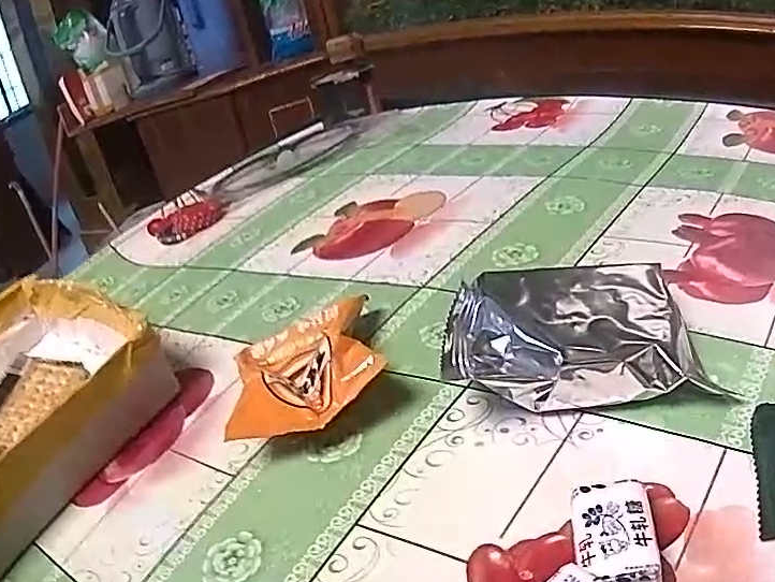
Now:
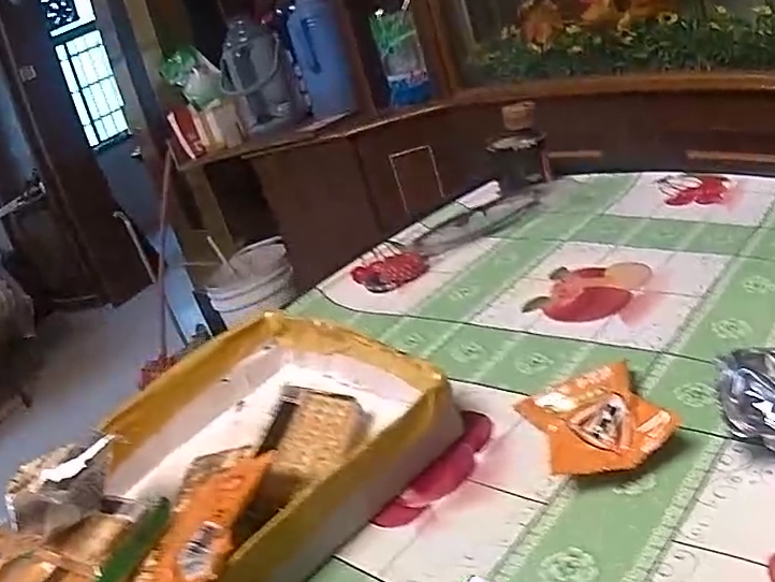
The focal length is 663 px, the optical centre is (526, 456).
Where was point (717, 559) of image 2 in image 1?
[405, 552]
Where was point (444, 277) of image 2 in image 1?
[235, 222]
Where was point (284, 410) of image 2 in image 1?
[7, 383]
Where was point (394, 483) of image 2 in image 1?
[96, 456]
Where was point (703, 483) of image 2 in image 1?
[417, 447]
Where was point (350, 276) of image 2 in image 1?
[146, 229]
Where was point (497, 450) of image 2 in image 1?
[207, 412]
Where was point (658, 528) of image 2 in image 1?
[345, 507]
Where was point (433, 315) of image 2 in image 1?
[206, 264]
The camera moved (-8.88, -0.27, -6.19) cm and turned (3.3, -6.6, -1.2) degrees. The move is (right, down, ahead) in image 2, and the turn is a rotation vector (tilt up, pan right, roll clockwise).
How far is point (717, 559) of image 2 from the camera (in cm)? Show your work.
Same point in image 1: (405, 552)
Lens distortion: small
Corrected for the turn = (405, 552) rotated by (-3.3, 6.6, 1.2) degrees = (479, 588)
Parallax in x = 479 - 717 = -238 px
Pixels from centre = 479 - 526 = -47 px
Depth = (focal length × move right - pixels from centre × move ahead) / parallax = (663 × (-8.88) - (-47) × (-6.19)) / (-238) = (-5887.44 - 290.93) / (-238) = -6178.37 / (-238) = 26.0 cm
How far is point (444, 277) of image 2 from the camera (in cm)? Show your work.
Same point in image 1: (235, 222)
Lens distortion: too large to triangulate
Estimated depth ≈ 50.7 cm
